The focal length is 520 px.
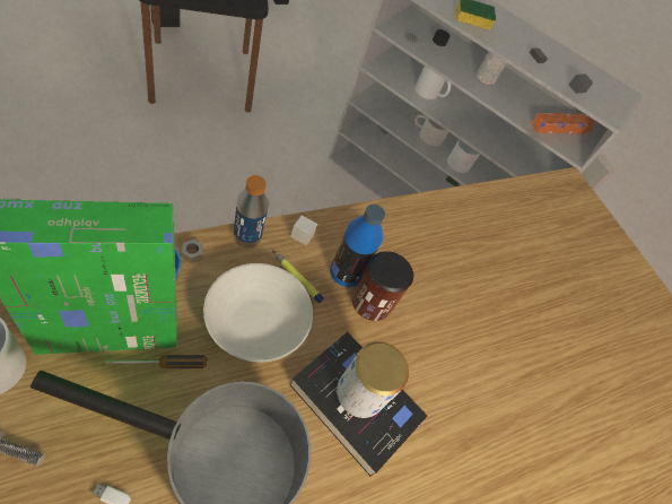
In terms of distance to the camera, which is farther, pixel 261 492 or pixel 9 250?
pixel 261 492

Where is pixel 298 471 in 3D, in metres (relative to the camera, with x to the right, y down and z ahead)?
(-0.049, 0.286, 0.677)

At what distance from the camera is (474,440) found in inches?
31.50

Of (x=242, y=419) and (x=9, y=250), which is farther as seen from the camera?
(x=242, y=419)

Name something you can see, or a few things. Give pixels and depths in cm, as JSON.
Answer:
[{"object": "bottle", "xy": [358, 246], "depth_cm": 79.6}, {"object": "box", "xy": [81, 271], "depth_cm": 56.0}, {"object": "block", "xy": [304, 229], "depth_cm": 89.7}, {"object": "bowl", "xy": [258, 312], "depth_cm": 82.6}]

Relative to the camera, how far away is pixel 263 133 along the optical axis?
2.099 metres

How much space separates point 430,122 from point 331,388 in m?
1.323

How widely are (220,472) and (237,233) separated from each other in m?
0.370

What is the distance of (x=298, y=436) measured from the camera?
0.685 meters

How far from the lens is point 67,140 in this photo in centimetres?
185.3

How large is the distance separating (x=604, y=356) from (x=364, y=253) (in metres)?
0.503

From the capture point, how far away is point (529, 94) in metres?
1.611

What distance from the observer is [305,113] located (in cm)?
222.3

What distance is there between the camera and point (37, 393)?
69.1cm

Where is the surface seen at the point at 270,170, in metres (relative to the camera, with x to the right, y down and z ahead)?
(-0.255, -0.319, 2.003)

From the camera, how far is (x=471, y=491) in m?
0.757

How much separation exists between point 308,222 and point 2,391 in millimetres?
509

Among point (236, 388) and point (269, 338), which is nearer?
point (236, 388)
